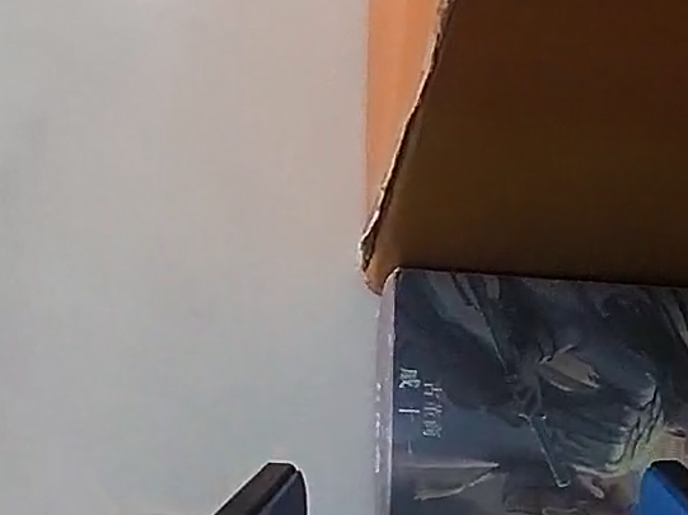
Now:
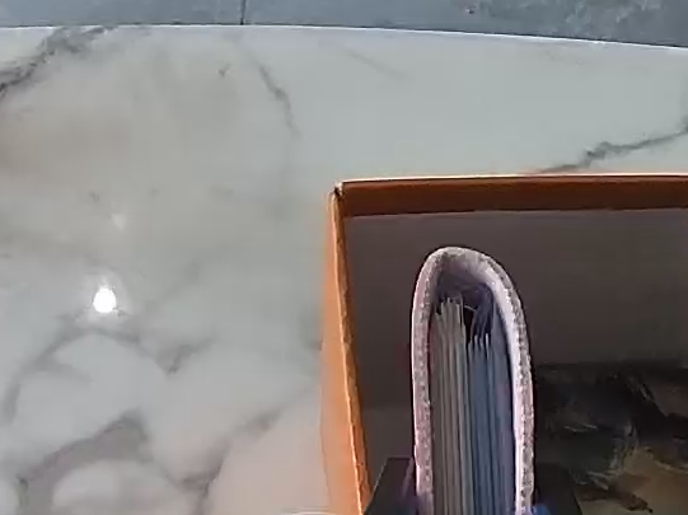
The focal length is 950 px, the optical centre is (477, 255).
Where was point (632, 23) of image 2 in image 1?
out of view
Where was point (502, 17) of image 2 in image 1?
out of view
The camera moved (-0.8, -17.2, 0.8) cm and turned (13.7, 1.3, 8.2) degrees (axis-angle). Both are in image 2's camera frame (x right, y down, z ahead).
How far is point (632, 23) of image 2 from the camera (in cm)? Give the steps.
Match in image 1: out of view, so can't triangulate
Depth by eye ≈ 116.7 cm
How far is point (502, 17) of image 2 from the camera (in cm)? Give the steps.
Match in image 1: out of view, so can't triangulate
Depth by eye ≈ 113.4 cm
